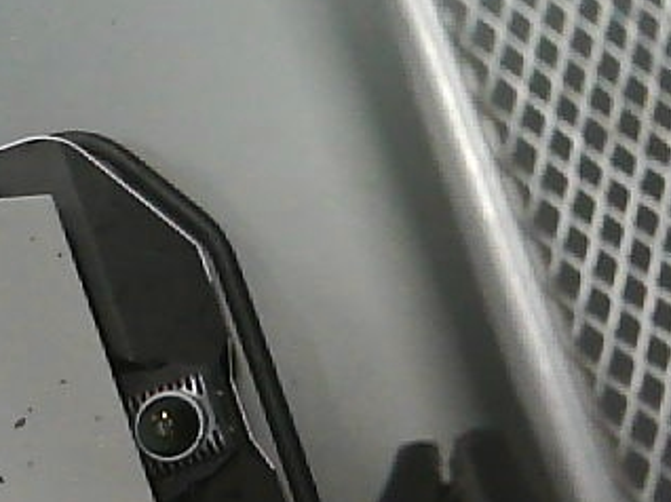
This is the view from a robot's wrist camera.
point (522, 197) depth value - 7.2 inches
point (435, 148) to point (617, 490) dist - 2.4 inches
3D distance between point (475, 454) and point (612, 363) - 3.1 inches
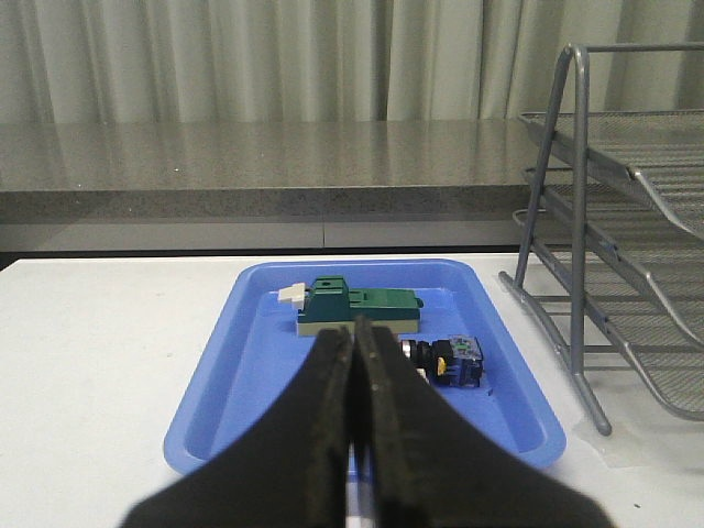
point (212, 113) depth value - 52.3 inches
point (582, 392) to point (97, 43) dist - 49.0 inches
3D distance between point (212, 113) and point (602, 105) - 36.5 inches
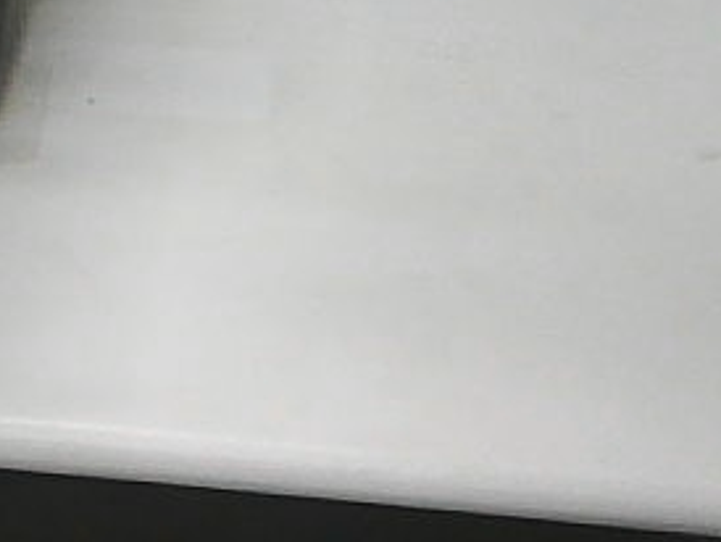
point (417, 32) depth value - 17.9 inches
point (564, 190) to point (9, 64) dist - 7.4 inches
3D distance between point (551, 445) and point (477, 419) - 0.9 inches
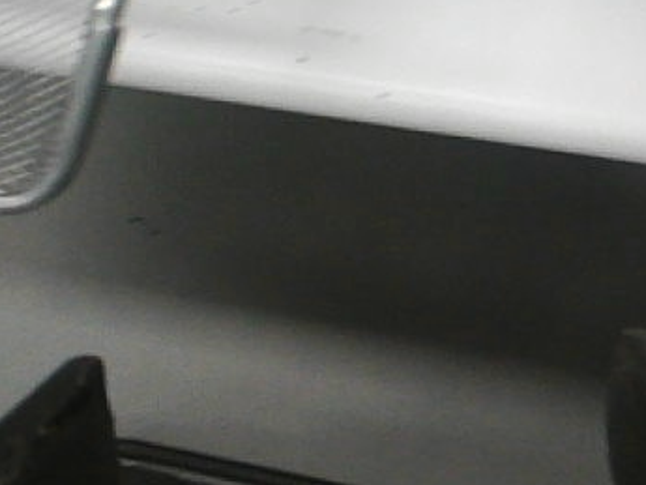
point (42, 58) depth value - 12.9 inches
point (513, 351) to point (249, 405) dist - 11.5 inches
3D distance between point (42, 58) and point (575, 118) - 7.4 inches
